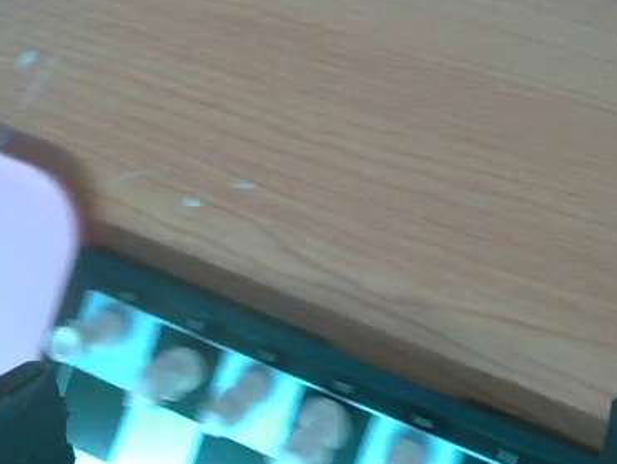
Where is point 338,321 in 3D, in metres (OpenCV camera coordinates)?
(0.012, 0.036, 0.268)

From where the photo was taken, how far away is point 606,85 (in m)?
0.240

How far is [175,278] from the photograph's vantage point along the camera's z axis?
0.921 feet

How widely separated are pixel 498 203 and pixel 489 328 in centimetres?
4.9

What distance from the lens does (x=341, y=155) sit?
266mm

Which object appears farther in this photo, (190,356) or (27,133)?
(27,133)

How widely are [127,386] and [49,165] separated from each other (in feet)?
0.347

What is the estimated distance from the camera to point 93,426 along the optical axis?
278 millimetres

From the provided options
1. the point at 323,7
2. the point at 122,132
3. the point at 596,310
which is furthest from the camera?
the point at 122,132

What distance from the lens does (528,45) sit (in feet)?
0.810

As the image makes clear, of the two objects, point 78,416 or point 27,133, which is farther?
point 27,133

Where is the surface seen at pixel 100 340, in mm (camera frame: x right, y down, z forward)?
(-81, 42, 262)

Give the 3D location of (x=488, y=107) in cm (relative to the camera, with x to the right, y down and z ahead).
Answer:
(7.1, -4.9, 25.1)

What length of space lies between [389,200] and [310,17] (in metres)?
0.084

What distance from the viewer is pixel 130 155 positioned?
0.946 feet

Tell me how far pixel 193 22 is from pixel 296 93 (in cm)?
5.7

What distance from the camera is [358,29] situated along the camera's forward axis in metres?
0.263

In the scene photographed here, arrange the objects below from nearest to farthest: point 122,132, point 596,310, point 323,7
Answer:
1. point 596,310
2. point 323,7
3. point 122,132

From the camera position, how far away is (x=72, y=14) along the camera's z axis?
294 millimetres

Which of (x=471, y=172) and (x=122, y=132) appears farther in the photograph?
(x=122, y=132)

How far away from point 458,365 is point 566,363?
0.133 feet

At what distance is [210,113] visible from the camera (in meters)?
0.279

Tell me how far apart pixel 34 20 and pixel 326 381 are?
0.688 feet
